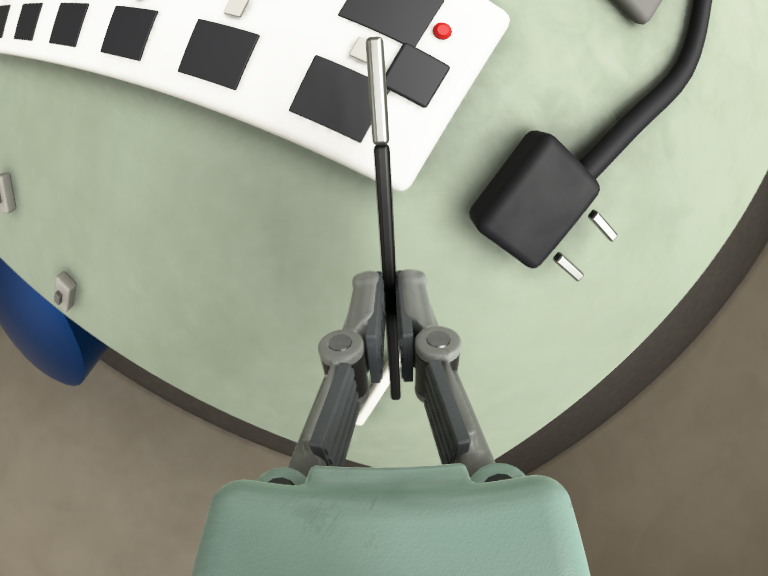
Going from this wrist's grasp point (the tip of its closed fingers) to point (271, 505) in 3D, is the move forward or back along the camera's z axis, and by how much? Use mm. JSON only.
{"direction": "back", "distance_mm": 90}

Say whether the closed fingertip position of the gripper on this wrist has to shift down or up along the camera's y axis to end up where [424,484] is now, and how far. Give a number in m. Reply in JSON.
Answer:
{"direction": "down", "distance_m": 0.027}

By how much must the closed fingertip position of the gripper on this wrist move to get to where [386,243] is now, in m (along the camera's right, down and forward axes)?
(-0.002, -0.028, -0.007)

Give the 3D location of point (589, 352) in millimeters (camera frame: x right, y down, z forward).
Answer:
(222, 70, 295)

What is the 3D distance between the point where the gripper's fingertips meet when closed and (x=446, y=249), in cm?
11.6

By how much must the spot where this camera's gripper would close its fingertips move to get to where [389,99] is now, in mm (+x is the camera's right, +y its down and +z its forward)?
(0, -110, 15)

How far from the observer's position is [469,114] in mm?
184

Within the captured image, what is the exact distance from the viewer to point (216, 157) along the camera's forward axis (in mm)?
198

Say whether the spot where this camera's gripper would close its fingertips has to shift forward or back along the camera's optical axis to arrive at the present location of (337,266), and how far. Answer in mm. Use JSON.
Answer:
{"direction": "forward", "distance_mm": 109}

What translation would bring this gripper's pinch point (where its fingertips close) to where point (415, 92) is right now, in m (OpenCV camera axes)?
(0.014, -0.111, 0.009)

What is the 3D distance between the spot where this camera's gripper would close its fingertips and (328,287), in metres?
0.129

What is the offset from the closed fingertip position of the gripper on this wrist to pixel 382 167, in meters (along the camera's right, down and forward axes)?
(-0.003, -0.054, -0.023)

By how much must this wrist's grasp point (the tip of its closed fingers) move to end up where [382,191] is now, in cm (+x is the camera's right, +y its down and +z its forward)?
(-0.3, -4.6, -1.8)

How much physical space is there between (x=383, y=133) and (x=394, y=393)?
137 mm

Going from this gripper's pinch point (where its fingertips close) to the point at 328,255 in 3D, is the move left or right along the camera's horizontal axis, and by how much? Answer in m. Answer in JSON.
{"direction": "left", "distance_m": 0.045}

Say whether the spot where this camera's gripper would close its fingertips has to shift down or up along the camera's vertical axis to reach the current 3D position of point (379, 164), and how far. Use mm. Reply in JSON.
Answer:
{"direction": "up", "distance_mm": 55}

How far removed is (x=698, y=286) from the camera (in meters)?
1.110

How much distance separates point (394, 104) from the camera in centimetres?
15.3
